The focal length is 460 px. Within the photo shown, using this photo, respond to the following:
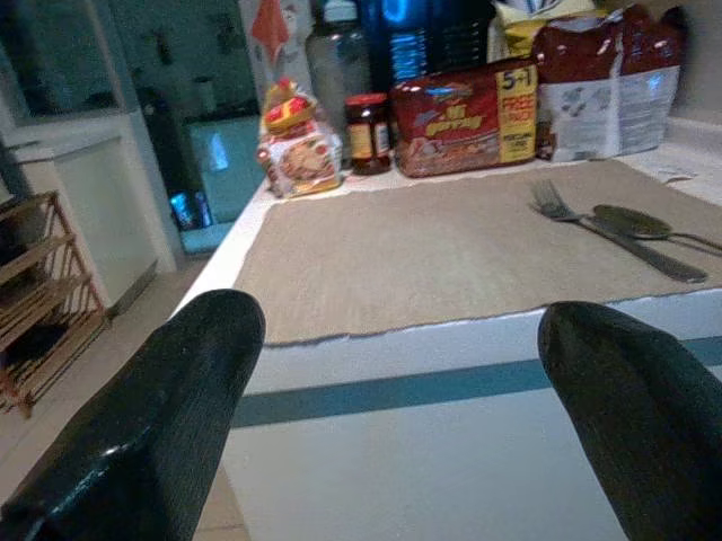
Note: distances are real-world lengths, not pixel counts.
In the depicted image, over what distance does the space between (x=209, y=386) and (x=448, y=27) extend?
77.3 centimetres

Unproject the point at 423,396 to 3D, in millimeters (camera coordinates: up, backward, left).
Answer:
(-89, -321, -40)

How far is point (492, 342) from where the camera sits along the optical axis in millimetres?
283

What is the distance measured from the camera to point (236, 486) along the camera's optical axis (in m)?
0.35

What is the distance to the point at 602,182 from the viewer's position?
1.600ft

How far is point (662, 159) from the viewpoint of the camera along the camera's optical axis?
0.54m

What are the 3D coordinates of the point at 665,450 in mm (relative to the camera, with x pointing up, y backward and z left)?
(-25, -65, -42)

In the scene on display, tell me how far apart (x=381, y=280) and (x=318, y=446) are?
0.432ft

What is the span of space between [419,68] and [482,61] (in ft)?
0.34

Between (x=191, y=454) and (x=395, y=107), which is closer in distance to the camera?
(x=191, y=454)

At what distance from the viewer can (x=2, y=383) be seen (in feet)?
4.43

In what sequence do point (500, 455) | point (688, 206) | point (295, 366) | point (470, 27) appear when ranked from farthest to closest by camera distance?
point (470, 27) > point (688, 206) > point (500, 455) > point (295, 366)

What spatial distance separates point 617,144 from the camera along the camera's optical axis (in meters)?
0.58

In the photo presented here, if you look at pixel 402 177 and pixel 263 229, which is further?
pixel 402 177

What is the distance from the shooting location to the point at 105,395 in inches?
2.50

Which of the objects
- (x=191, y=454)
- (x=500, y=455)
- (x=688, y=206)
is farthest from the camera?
(x=688, y=206)

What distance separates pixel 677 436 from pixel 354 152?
2.026 ft

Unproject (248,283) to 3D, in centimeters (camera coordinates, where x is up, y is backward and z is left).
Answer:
(-1.1, -37.9, 9.6)

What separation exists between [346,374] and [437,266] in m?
0.12

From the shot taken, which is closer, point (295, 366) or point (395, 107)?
point (295, 366)

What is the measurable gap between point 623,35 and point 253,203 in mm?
488

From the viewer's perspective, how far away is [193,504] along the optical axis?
0.07 metres

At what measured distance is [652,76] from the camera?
0.55 m
